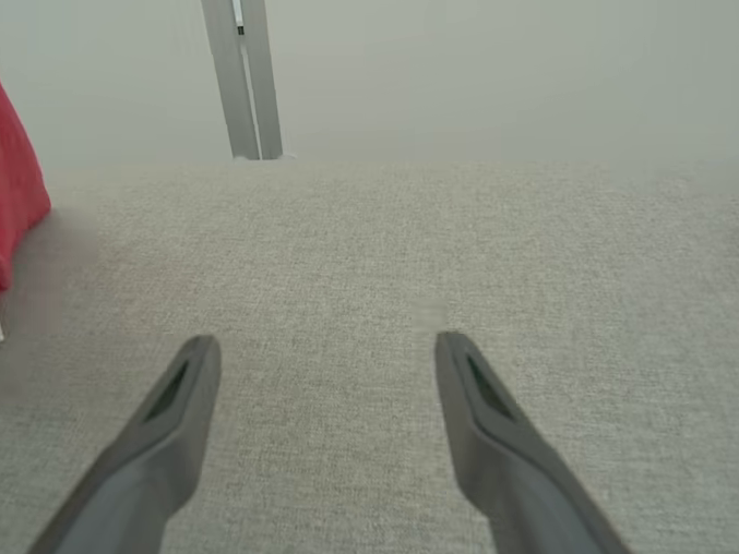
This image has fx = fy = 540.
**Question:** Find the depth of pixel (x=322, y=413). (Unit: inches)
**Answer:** about 8.0 in

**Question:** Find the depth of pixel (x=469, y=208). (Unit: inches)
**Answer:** about 13.3 in

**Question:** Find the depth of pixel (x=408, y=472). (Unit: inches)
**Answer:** about 7.3 in

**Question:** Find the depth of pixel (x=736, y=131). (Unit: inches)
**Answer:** about 29.0 in

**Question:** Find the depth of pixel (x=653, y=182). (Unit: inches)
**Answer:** about 14.6 in

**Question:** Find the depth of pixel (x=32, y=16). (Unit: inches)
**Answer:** about 26.8 in

